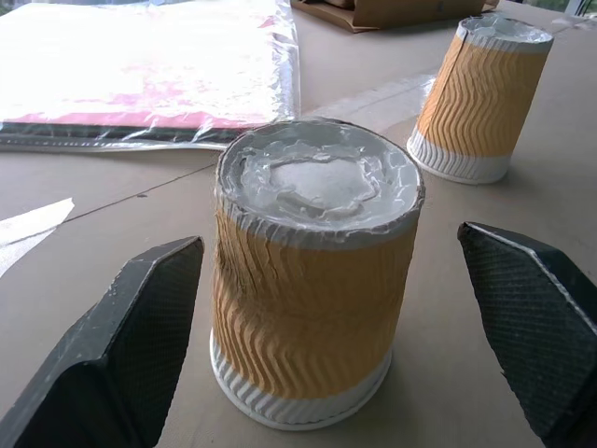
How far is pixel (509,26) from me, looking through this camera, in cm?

Pixel (509,26) sits about 20.5 cm away.

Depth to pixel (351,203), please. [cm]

That's 8.3 cm.

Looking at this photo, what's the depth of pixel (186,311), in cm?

Approximately 8.8 cm.

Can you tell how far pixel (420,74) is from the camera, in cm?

I'd say 36.2 cm.

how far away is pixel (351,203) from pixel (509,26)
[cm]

About 19.4 cm apart.

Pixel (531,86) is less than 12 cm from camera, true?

no

